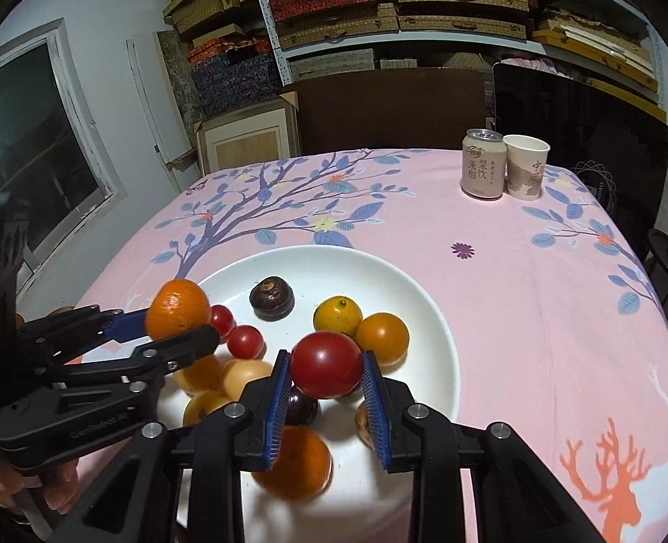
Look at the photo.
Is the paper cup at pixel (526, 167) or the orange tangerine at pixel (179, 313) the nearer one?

the orange tangerine

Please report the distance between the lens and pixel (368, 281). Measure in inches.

9.4 in

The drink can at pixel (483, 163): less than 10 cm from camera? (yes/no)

no

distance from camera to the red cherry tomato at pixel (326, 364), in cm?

10.5 cm

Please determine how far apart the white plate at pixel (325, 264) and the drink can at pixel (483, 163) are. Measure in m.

0.252 m

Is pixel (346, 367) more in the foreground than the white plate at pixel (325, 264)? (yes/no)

yes

